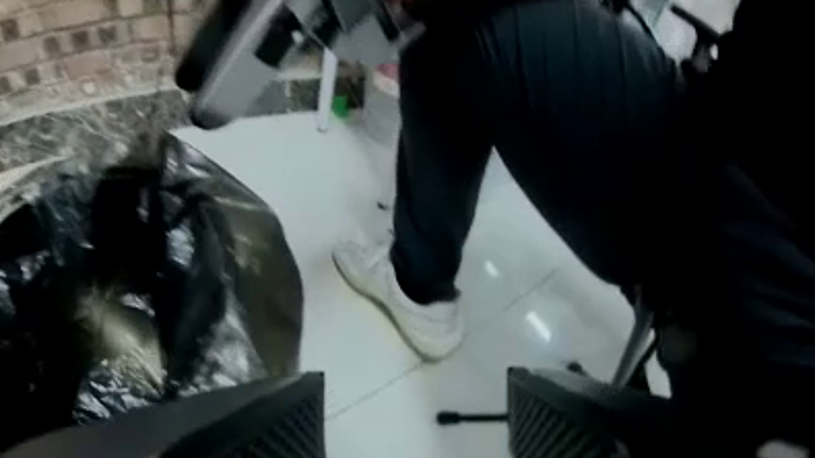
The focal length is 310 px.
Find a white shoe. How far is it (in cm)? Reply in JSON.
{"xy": [434, 329], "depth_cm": 43.8}
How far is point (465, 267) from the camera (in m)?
0.628
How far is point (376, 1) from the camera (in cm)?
17.1
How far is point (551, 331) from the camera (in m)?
0.555
